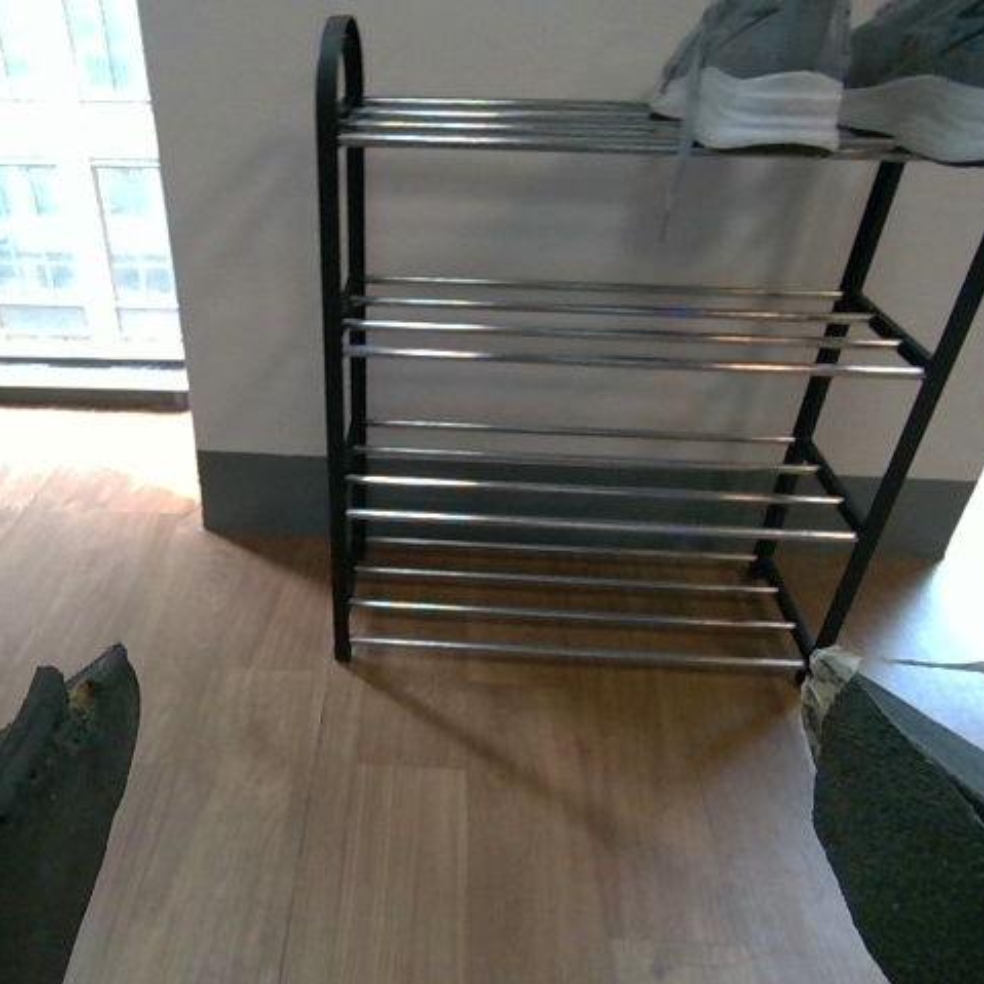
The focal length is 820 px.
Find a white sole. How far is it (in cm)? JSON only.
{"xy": [939, 118], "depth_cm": 47.2}
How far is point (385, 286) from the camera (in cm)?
81.7
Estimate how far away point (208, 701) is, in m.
0.772
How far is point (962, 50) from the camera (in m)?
0.459
